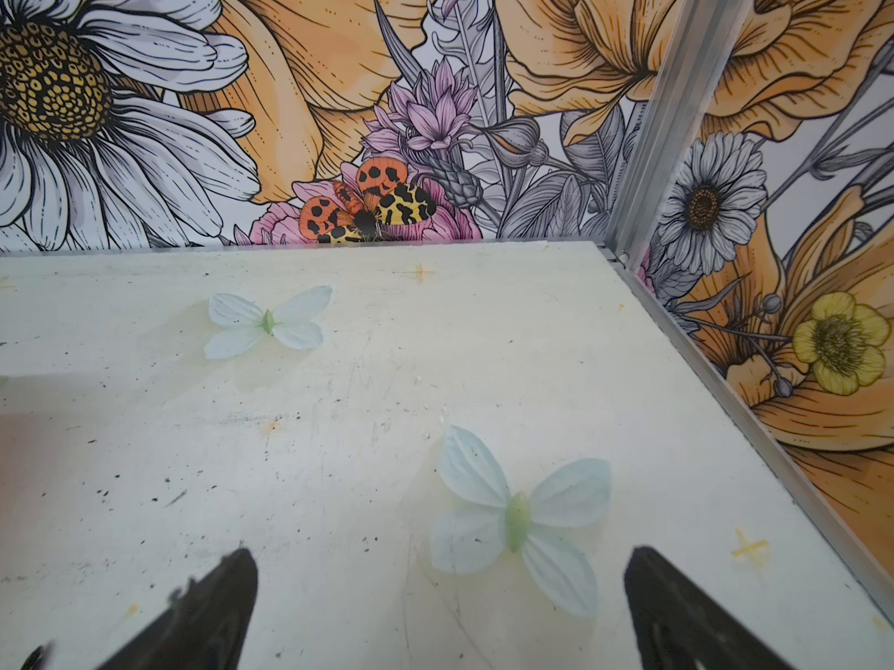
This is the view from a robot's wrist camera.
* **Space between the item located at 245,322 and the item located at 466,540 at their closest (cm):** 12.9
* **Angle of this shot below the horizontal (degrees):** 42
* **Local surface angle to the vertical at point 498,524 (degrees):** 88
